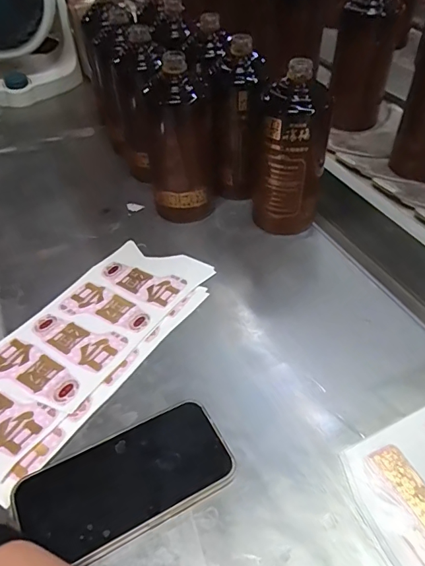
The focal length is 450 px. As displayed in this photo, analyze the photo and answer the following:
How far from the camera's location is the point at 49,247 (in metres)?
0.55

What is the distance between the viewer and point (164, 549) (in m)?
0.31

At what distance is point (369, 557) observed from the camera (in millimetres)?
311

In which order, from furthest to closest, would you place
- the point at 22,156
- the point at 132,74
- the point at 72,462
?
the point at 22,156 → the point at 132,74 → the point at 72,462

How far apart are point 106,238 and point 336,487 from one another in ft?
1.24

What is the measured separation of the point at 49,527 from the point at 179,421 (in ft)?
0.39

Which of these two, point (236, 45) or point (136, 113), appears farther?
point (136, 113)

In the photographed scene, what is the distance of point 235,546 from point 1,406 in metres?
0.22

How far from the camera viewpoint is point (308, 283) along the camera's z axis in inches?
20.11

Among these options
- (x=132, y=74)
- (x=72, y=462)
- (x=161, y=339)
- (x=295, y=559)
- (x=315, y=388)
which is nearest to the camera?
(x=295, y=559)

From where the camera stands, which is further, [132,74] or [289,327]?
[132,74]

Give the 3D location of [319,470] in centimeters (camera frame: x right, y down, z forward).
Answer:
(8.4, 14.7, 35.2)

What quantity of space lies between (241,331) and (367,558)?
8.53 inches

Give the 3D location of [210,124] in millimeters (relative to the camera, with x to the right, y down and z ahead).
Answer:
(-2, -184, 519)

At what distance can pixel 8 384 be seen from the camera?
1.309ft

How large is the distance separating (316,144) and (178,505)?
1.224 feet

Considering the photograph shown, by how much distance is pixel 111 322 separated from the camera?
45.6 centimetres

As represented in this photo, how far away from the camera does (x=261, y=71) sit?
52.3cm

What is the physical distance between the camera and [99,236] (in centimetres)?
56.1

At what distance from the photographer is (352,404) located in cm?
39.2

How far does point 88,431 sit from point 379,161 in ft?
1.65

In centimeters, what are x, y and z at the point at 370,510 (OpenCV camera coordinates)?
(11.7, 16.9, 33.2)
